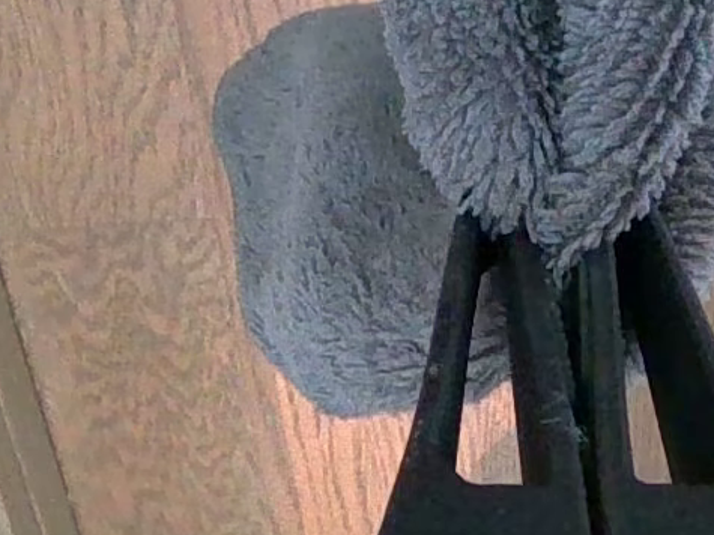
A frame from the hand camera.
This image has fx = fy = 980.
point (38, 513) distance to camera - 56.1 cm
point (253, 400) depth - 55.3 cm
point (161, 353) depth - 54.3 cm
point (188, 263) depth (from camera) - 51.6 cm
